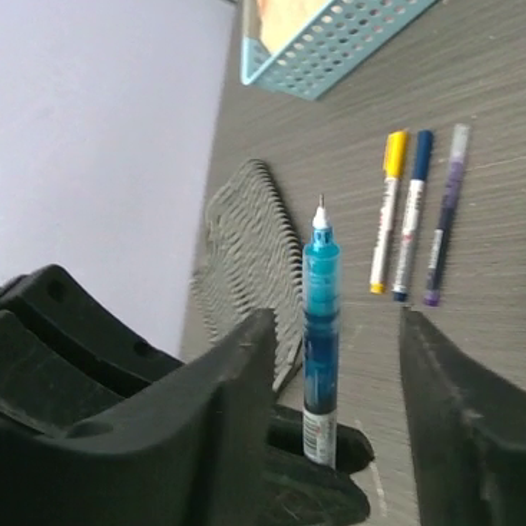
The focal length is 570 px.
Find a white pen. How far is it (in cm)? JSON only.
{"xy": [394, 156], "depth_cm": 48.3}
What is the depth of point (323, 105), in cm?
61.2
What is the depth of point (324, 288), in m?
0.14
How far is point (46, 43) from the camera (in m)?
0.77
